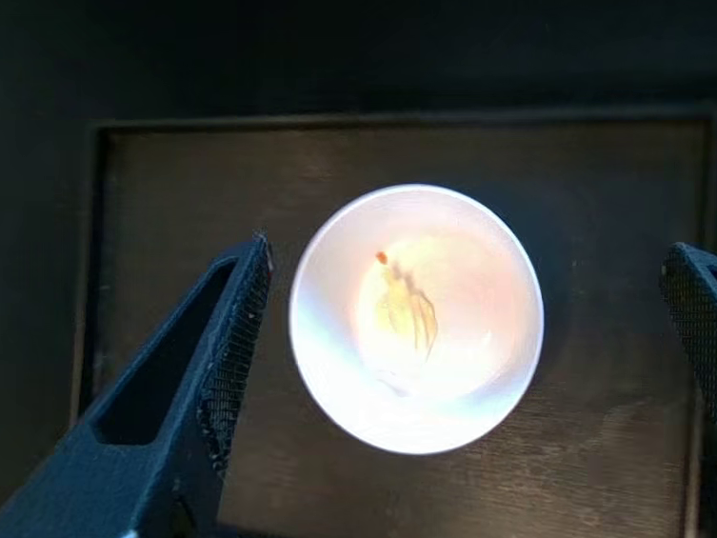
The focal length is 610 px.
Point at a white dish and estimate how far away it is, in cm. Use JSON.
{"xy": [417, 381], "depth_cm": 32.0}
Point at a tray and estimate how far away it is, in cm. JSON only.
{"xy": [548, 509], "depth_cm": 30.5}
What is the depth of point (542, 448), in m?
0.307
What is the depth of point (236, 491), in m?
0.364
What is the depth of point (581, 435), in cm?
30.1
